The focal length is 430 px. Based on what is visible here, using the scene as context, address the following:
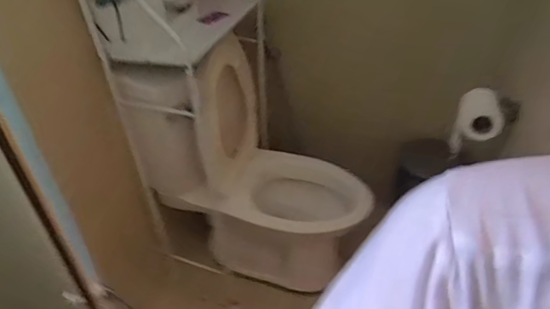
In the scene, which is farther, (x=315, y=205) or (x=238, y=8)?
(x=315, y=205)

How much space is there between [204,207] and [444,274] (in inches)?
51.56

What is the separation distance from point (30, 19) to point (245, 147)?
0.735 m

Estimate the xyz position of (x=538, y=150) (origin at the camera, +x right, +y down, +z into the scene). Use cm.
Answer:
(68.6, -0.9, 113.1)

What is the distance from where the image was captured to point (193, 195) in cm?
141.2

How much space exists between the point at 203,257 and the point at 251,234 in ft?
0.657

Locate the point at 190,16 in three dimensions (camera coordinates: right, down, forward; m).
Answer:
(-0.237, -0.387, 1.214)

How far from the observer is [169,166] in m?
1.375

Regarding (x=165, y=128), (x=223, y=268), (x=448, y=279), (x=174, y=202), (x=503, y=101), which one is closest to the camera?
(x=448, y=279)

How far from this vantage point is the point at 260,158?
5.075 ft

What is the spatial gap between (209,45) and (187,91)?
0.245 meters

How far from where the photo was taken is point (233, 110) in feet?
4.635

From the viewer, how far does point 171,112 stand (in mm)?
1098

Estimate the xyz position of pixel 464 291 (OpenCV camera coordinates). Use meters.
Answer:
(0.077, 0.056, 0.176)

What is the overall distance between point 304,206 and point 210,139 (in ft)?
1.343

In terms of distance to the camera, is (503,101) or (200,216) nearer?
(503,101)

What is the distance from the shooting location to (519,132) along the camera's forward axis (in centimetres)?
108.4

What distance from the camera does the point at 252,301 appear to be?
1581mm

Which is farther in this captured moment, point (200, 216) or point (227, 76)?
point (200, 216)

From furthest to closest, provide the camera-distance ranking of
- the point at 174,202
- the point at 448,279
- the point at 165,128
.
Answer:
the point at 174,202 > the point at 165,128 > the point at 448,279

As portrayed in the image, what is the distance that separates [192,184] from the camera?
1411mm

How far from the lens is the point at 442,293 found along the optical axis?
179 millimetres

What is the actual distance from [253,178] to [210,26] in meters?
0.530
